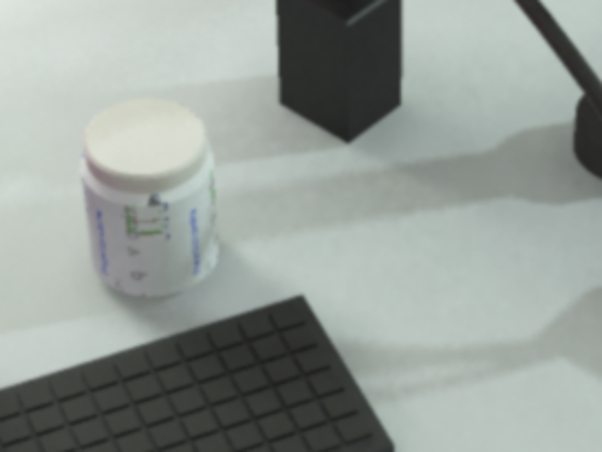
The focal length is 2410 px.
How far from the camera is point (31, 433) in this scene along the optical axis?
1337 millimetres

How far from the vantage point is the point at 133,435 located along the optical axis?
4.363ft

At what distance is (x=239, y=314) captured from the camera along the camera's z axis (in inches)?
55.14

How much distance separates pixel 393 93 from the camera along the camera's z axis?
60.57 inches
